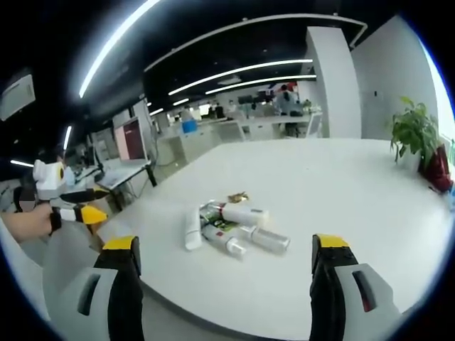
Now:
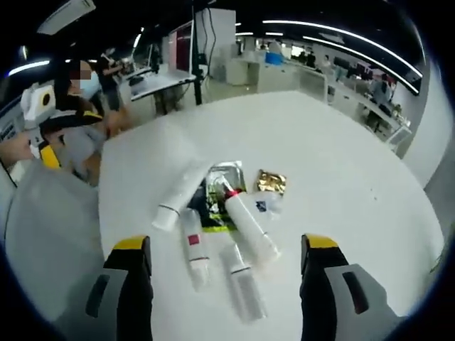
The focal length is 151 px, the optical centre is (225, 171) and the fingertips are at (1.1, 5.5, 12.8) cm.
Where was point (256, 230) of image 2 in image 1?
[250, 215]
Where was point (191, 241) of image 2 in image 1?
[219, 234]
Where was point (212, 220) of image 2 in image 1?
[220, 227]
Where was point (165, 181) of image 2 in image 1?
[174, 228]
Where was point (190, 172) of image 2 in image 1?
[189, 213]
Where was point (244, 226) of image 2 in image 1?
[242, 218]
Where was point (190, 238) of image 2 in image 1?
[218, 234]
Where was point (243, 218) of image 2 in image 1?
[238, 215]
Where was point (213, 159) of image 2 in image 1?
[197, 204]
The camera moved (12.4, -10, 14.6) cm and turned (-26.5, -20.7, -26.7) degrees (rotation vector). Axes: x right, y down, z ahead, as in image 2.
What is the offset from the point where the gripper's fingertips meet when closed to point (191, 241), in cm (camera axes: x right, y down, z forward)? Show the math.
Same point in image 1: (219, 234)
Lens distortion: small
Corrected for the turn = (219, 234) rotated by (26.5, 20.7, 26.7) degrees = (261, 167)
Parallax in y = 167 - 241 = -74 px
Pixels from centre = 167 - 171 = -4 px
Depth = (focal length * move down - pixels from centre * move ahead) / parallax = (151 * (-10) - (-4) * 14.6) / (-74) = (-1510 - (-58.4)) / (-74) = -1451.6 / (-74) = 19.6 cm
Right of the camera ≈ -4.8 cm
Down from the camera ≈ 10.0 cm
From the fingertips = (right, down, depth) - fingertips = (-4.8, 10.0, 19.6) - (1.1, 5.5, 12.8) = (-5.9, 4.5, 6.8) cm
Between the fingers? no
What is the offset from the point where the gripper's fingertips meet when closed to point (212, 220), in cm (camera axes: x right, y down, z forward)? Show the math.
Same point in image 1: (220, 227)
Lens distortion: small
Corrected for the turn = (220, 227) rotated by (26.5, 20.7, 26.7) degrees = (266, 162)
Parallax in y = 162 - 220 = -58 px
Pixels from centre = 162 - 171 = -9 px
Depth = (focal length * move down - pixels from centre * move ahead) / parallax = (151 * (-10) - (-9) * 14.6) / (-58) = (-1510 - (-131.4)) / (-58) = -1378.6 / (-58) = 23.8 cm
Right of the camera ≈ -2.1 cm
Down from the camera ≈ 8.1 cm
From the fingertips = (right, down, depth) - fingertips = (-2.1, 8.1, 23.8) - (1.1, 5.5, 12.8) = (-3.2, 2.6, 11.0) cm
Between the fingers? no
